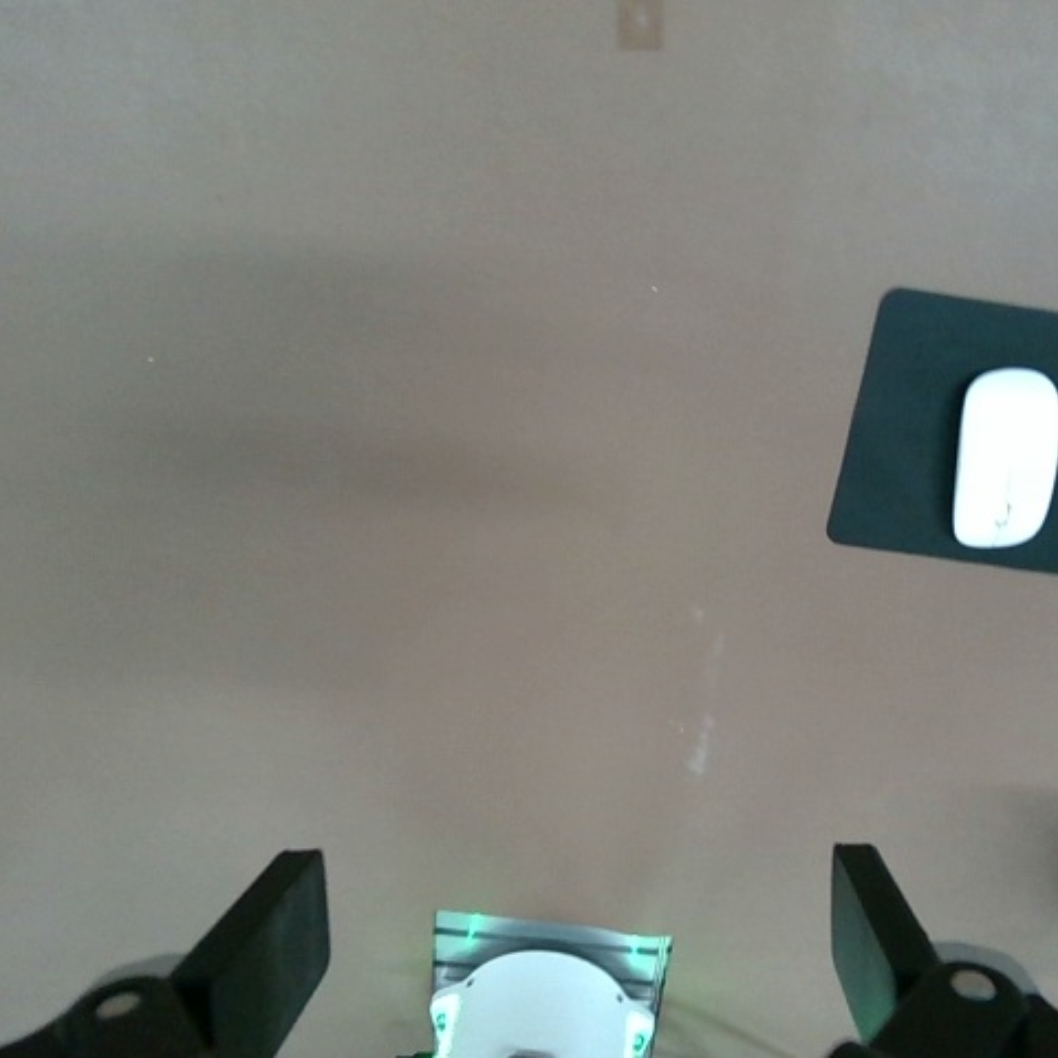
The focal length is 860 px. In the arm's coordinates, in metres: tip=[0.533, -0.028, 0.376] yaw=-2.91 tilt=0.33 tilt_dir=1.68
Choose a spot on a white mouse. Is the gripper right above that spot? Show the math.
White mouse: at (1010, 428)
Going straight down, the gripper lands at: (645, 382)
Gap right in the picture ≈ 0.213 m
Gap up in the picture ≈ -0.025 m
Picture right, in the arm's axes = (cos(yaw), sin(yaw)) = (cos(-2.91), sin(-2.91)) = (-0.973, -0.230)
Picture up, in the arm's axes = (-sin(yaw), cos(yaw)) = (0.230, -0.973)
Move = gap right · picture right + gap up · picture up = 0.213 · (-0.973, -0.230) + (-0.025) · (0.230, -0.973) = (-0.213, -0.025) m
Goal = tip + move = (0.533, -0.028) + (-0.213, -0.025) = (0.320, -0.053) m
Distance to move = √((-0.213)² + (-0.025)²) = 0.214 m
Lined up (within 0.02 m)? 0.214 ≥ 0.02, so no
